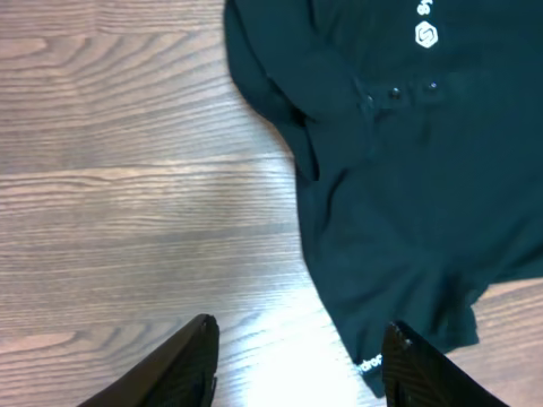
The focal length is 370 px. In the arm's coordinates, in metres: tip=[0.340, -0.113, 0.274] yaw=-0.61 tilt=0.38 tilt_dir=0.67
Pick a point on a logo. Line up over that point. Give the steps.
Logo: pixel (368, 365)
Where the gripper would land: (269, 212)
Offset right in the picture ≈ 0.103 m
Offset up in the picture ≈ -0.161 m
Picture right, in the arm's axes = (cos(yaw), sin(yaw)) = (cos(-0.61), sin(-0.61)) = (0.820, -0.573)
Picture up, in the arm's axes = (-sin(yaw), cos(yaw)) = (0.573, 0.820)
Move = offset right * picture right + offset up * picture up = 0.103 * (0.820, -0.573) + (-0.161) * (0.573, 0.820) = (-0.008, -0.191) m
Target = tip + move = (0.340, -0.113) + (-0.008, -0.191) = (0.332, -0.304) m
Distance to move = sqrt((-0.008)^2 + (-0.191)^2) = 0.191 m
Already lined up (within 0.02 m)? 0.191 >= 0.02, so no
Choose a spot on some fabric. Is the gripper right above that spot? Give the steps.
Fabric: pixel (464, 112)
Where the gripper would land: (269, 212)
Offset right in the picture ≈ 0.200 m
Offset up in the picture ≈ 0.106 m
Picture right, in the arm's axes = (cos(yaw), sin(yaw)) = (cos(-0.61), sin(-0.61)) = (0.820, -0.573)
Picture up, in the arm's axes = (-sin(yaw), cos(yaw)) = (0.573, 0.820)
Move = offset right * picture right + offset up * picture up = 0.200 * (0.820, -0.573) + 0.106 * (0.573, 0.820) = (0.225, -0.028) m
Target = tip + move = (0.340, -0.113) + (0.225, -0.028) = (0.565, -0.141) m
Distance to move = sqrt(0.225^2 + (-0.028)^2) = 0.227 m
Lined up (within 0.02 m)? 0.227 >= 0.02, so no
